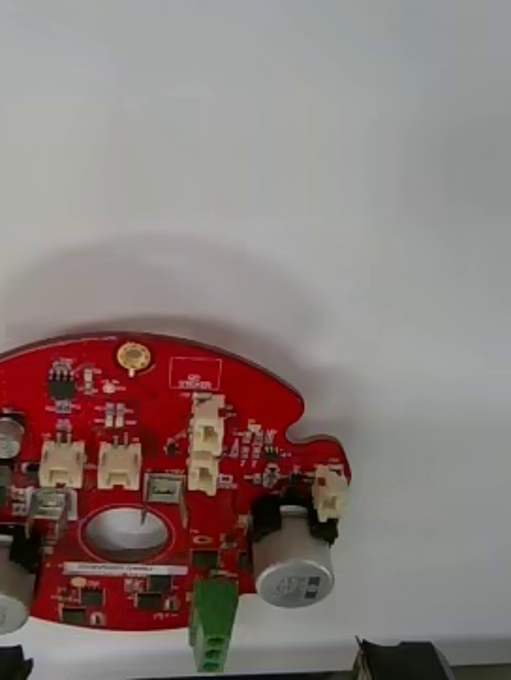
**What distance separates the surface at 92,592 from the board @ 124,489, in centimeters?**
Roughly 3.8 cm.

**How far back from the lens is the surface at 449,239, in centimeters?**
It's 14.7 cm away.

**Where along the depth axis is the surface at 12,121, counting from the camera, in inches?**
I'd estimate 5.0 in.

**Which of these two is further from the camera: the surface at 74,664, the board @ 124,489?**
The surface at 74,664 is the more distant one.

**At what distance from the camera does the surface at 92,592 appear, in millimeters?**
About 171 mm.

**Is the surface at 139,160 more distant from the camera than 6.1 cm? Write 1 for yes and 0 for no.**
1

